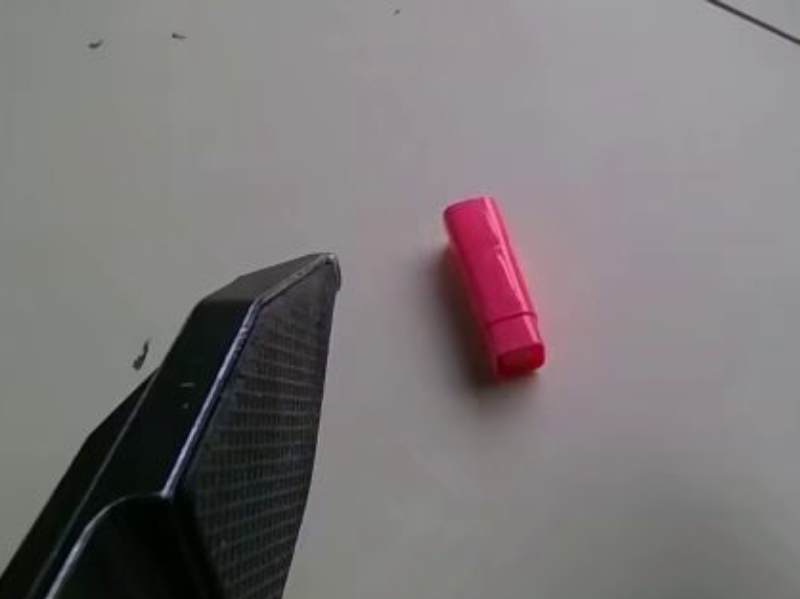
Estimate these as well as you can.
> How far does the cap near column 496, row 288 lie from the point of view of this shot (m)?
It's roughly 0.129 metres from the lens.
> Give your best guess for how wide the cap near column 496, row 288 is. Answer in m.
Close to 0.011 metres.
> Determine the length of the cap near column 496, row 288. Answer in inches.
My estimate is 1.3 inches.
